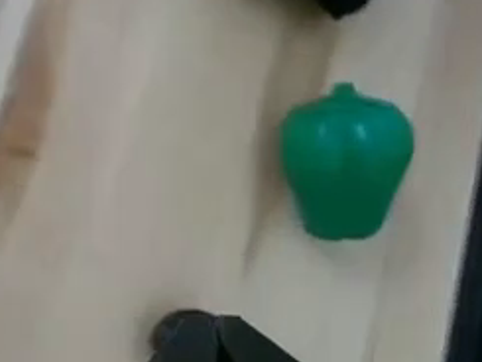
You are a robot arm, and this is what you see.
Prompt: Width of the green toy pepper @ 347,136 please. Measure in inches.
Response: 1.8in

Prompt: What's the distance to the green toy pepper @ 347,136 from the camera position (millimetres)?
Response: 221mm

